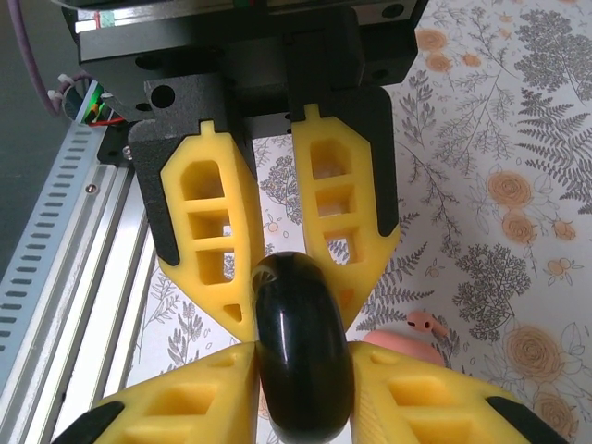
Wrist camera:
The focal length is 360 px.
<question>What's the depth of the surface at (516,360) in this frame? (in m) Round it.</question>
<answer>0.27</answer>
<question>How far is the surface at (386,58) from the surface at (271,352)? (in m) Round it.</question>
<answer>0.09</answer>
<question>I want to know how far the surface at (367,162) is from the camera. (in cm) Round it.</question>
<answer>9</answer>
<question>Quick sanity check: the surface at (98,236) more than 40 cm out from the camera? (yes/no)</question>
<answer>No</answer>
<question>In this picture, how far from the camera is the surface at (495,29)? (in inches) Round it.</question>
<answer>17</answer>
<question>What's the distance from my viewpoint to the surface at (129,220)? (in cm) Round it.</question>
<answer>34</answer>
